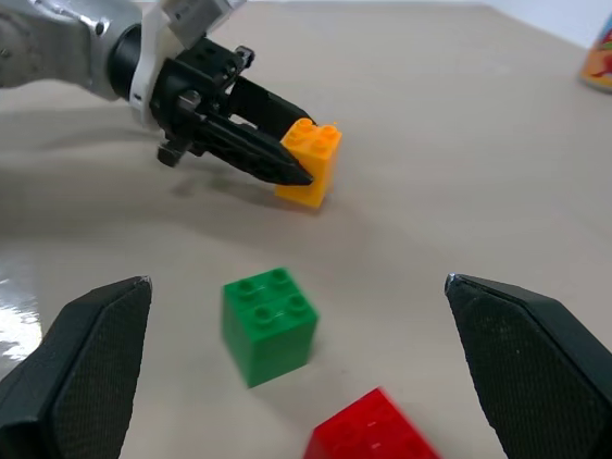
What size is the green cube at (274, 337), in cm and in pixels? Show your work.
Actual size ≈ 4.5 cm
Edges: (249, 276), (289, 371)
Size in pixels = √((289 - 249)² + (371 - 276)²) = 103 px
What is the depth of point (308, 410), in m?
0.175
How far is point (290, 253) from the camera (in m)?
0.240
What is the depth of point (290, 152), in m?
0.256
